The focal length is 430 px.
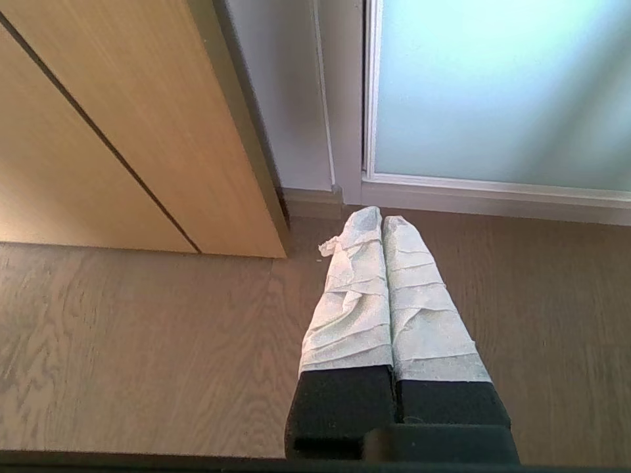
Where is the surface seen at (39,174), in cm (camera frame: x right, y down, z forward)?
(-33.2, -7.5, 53.4)

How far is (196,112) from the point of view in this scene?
0.399m

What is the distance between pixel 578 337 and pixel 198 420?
0.590 metres

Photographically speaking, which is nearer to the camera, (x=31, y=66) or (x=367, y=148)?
(x=31, y=66)

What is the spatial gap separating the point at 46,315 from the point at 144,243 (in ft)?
0.653

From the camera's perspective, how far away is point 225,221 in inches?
23.71

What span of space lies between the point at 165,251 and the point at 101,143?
29.1cm

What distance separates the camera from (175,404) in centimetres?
63.7

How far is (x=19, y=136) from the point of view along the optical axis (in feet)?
1.526

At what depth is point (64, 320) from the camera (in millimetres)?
704

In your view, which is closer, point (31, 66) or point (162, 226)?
point (31, 66)

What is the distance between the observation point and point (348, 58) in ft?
1.563

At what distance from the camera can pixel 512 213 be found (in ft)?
2.433

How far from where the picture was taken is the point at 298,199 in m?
0.726

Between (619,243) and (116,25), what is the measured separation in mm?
791

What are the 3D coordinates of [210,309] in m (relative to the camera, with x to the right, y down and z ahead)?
(-0.167, 0.116, 0.696)

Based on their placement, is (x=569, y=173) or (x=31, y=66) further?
(x=569, y=173)

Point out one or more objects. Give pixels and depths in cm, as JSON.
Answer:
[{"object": "pale floor", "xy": [80, 342], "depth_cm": 68.6}, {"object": "tan panel", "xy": [75, 122], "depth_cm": 43.3}]
